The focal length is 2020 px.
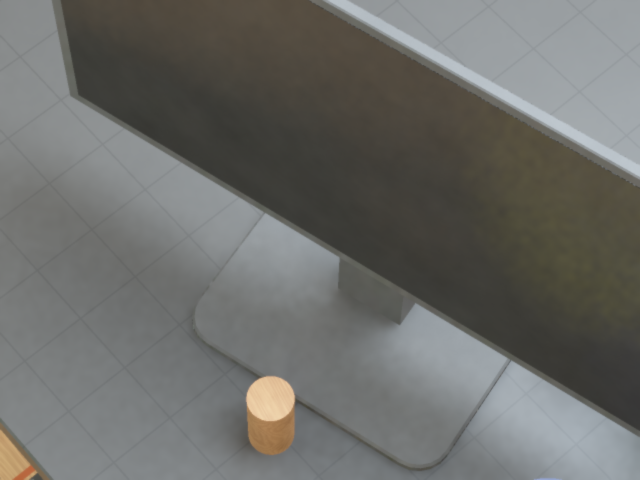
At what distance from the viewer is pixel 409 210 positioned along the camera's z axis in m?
1.311

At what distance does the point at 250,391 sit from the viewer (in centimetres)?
141.5

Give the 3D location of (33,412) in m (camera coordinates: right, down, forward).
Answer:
(-0.210, 0.126, 1.480)

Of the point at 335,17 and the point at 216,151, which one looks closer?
the point at 335,17

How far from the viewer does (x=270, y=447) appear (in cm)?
145.4

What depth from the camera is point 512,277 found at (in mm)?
1301

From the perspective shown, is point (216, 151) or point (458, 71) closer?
point (458, 71)

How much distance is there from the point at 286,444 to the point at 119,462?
0.399 ft

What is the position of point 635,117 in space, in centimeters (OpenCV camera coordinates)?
(24.9, -9.7, 159.5)

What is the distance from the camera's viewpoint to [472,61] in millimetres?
1615

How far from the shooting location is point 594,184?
1143 millimetres

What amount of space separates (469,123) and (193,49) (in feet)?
0.736

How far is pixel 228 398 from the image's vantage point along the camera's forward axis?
1.486m

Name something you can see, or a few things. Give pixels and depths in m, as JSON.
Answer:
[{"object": "monitor", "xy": [385, 200], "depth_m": 1.321}]

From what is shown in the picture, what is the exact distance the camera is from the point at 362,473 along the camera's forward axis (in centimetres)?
146.2

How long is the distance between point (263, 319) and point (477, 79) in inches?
16.46

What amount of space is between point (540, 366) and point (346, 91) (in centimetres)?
27.2

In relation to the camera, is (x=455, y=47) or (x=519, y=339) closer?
(x=519, y=339)
